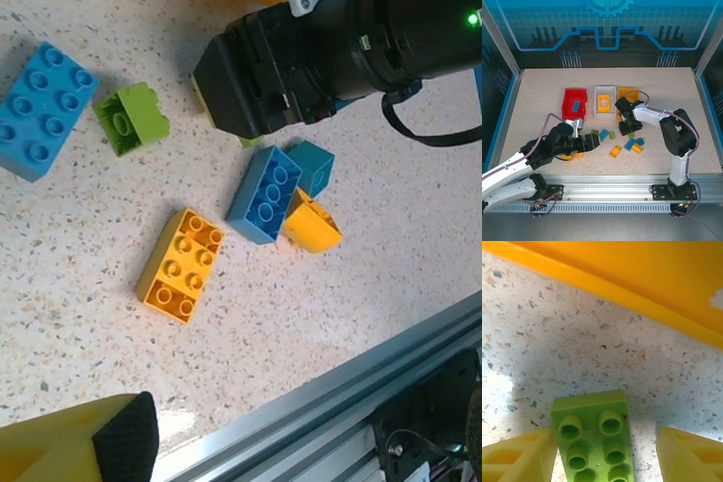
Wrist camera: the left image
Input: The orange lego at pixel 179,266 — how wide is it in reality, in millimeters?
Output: 35 millimeters.
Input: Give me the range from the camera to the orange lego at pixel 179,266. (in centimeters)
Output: 27.5 centimeters.
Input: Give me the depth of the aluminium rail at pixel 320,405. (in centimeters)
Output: 38.2 centimeters.
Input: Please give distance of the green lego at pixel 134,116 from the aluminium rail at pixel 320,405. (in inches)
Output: 10.1 inches.
